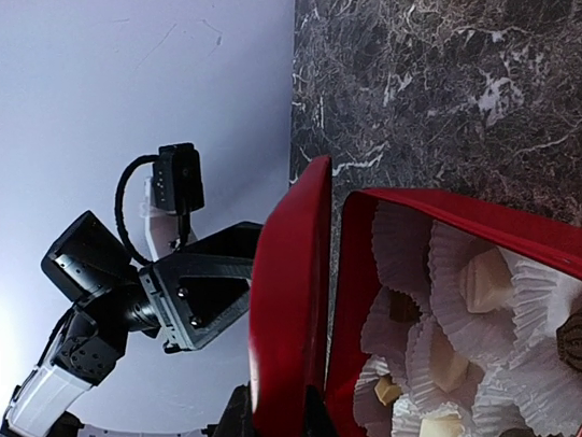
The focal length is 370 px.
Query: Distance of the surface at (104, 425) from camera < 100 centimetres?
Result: Yes.
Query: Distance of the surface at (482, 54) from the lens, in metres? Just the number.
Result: 0.174
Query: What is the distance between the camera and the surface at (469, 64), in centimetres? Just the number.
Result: 18.6
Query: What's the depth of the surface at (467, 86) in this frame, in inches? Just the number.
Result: 7.5
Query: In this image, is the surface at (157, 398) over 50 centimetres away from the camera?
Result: Yes.
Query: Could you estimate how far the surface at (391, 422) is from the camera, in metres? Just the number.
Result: 0.235
